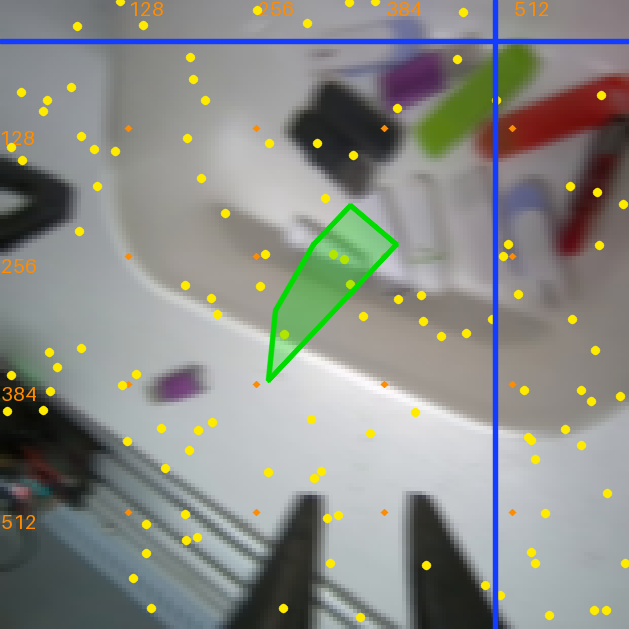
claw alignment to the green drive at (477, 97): 57 mm to the right; 98 mm up
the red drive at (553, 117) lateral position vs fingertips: 88 mm to the right
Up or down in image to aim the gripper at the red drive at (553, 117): Up
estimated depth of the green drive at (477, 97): 167 mm
